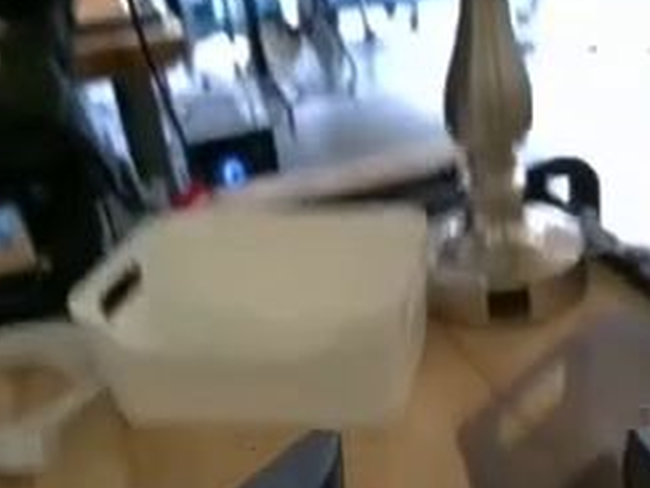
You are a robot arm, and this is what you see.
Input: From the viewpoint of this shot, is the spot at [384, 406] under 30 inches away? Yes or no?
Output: Yes.
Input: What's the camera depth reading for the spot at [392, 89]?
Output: 156.2 inches.
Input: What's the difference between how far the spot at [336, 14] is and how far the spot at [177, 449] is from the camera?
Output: 141.6 inches.
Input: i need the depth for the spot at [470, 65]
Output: 21.6 inches.
